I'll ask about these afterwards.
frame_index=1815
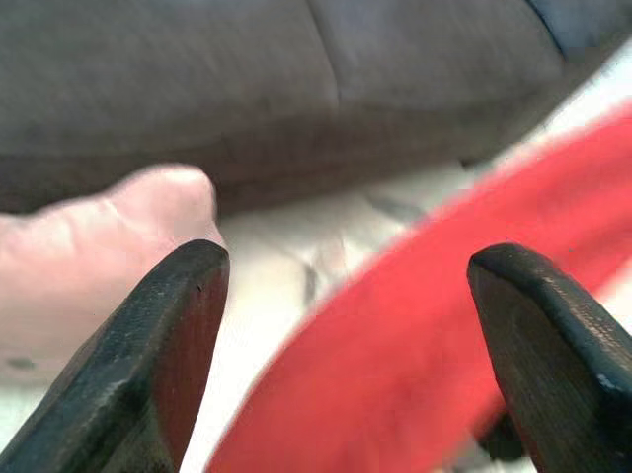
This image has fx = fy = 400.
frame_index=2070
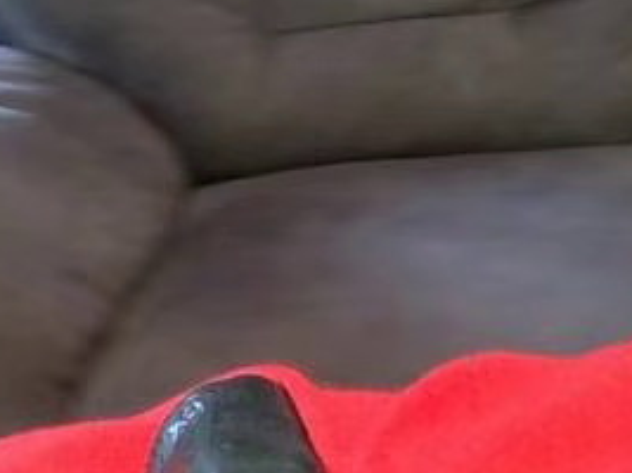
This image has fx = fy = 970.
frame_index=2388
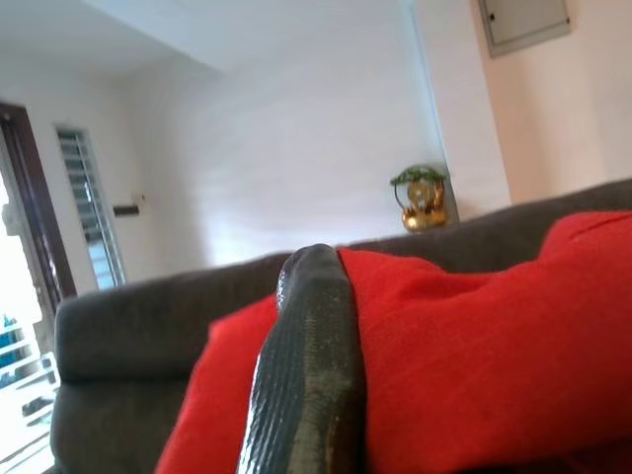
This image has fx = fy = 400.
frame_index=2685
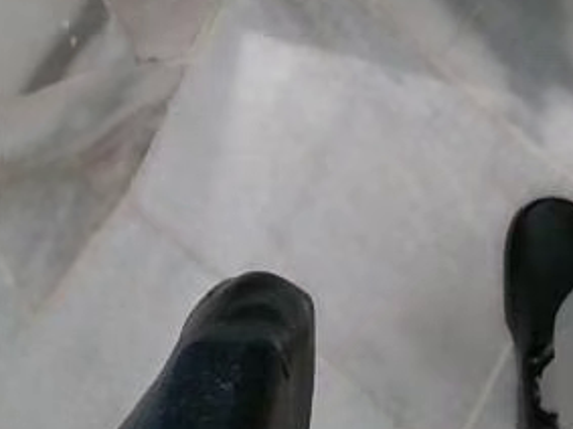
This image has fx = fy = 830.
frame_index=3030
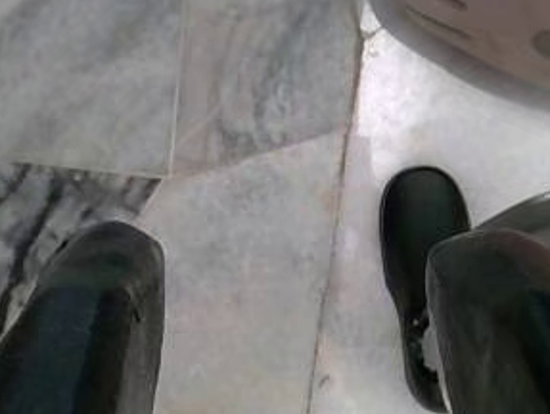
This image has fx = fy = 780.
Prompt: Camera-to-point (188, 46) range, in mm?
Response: 639mm.

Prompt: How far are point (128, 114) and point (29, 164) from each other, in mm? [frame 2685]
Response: 90mm.

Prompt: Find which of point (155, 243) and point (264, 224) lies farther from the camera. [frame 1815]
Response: Point (264, 224).

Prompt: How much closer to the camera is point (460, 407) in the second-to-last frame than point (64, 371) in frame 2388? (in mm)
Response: 347mm.

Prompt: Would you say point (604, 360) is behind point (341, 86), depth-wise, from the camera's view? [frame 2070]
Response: No.

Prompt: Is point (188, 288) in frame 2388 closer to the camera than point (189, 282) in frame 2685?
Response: No.

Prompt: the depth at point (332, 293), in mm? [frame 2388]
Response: 67mm.

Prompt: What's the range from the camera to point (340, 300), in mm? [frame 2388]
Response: 65mm.

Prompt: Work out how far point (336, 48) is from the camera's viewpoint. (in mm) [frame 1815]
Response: 614mm.

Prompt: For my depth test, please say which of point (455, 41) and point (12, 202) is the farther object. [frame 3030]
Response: Point (12, 202).

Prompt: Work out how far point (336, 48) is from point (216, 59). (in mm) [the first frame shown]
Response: 189mm.

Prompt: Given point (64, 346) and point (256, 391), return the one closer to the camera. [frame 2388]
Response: Point (256, 391).

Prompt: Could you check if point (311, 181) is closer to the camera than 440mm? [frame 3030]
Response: No.

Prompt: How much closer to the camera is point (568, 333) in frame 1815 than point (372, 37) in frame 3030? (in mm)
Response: 560mm.

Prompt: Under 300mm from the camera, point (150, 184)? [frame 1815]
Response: No.

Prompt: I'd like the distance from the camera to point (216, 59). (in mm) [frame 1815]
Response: 531mm.

